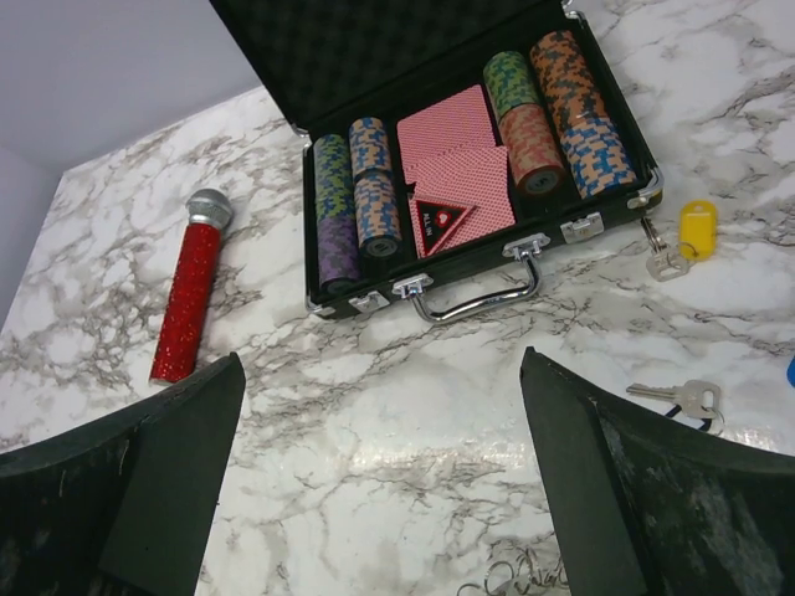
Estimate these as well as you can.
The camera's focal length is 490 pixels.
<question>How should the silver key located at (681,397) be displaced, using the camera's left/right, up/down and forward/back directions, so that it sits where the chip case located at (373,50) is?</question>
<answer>left: 20.7 centimetres, up: 30.9 centimetres, forward: 16.7 centimetres</answer>
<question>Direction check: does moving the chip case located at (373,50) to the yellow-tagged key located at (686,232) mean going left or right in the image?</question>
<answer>right</answer>
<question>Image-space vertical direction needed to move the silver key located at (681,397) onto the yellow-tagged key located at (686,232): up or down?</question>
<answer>up</answer>
